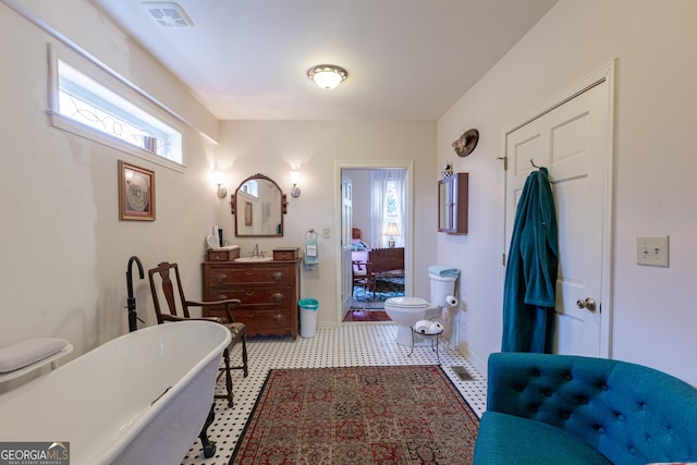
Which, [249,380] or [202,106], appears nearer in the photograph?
[249,380]

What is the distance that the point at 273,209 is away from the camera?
344 centimetres

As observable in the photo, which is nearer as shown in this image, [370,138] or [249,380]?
[249,380]

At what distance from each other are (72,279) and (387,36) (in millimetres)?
2370

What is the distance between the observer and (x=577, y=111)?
1471 millimetres

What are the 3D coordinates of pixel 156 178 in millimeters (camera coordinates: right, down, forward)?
(-1516, -429, 2238)

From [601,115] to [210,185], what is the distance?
3.33m

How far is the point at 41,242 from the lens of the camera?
4.49 ft

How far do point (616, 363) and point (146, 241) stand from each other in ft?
9.19

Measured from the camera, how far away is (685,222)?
1016 mm

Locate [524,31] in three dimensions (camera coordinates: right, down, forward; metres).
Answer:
(1.14, -1.30, 1.84)

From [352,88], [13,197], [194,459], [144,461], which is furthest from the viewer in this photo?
[352,88]

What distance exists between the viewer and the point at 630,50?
3.97ft

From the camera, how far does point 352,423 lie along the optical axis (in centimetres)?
179

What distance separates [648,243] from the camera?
1.13m

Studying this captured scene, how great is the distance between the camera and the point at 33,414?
111cm

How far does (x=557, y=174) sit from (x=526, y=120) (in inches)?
18.3

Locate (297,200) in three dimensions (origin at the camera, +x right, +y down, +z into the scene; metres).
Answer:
(-0.61, -0.38, 3.44)

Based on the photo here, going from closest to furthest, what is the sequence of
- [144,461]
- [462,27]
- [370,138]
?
[144,461]
[462,27]
[370,138]

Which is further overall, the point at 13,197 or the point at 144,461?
the point at 13,197

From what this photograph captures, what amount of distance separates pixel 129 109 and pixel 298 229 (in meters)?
1.91

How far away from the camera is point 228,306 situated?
7.70 feet

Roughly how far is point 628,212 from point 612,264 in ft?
0.78
